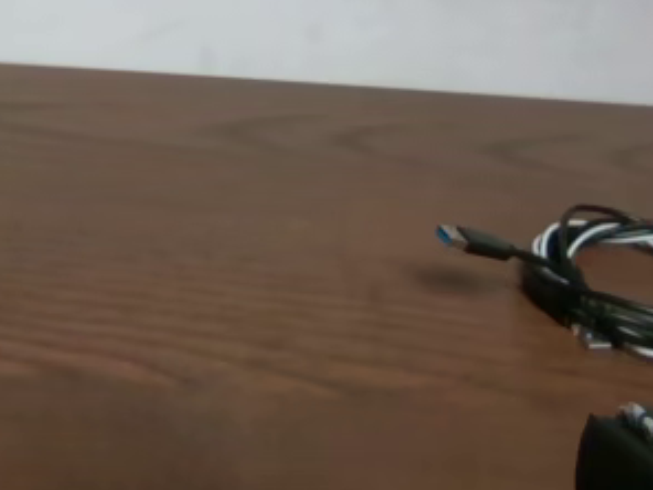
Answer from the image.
### Which is closest to the camera between pixel 49,257 and pixel 418,162?
pixel 49,257

### Which is closest to the camera between pixel 345,241 and pixel 120,365?
pixel 120,365

### Which is closest to the camera between pixel 118,418 and pixel 643,45?
pixel 118,418

### Determine whether pixel 173,27 is positioned at a distance of less than 320 millimetres from the camera. Answer yes or no.
no

### Based on this photo, what's the distance between pixel 49,257 and pixel 345,241 (millimeters)? A rough figure will do. Write numbers in words.
one hundred sixty-seven millimetres

### For the log: distance between pixel 418,162 and pixel 173,27 (millimeters)? A rough figure will do. Write numbers in words.
two hundred thirty-four millimetres

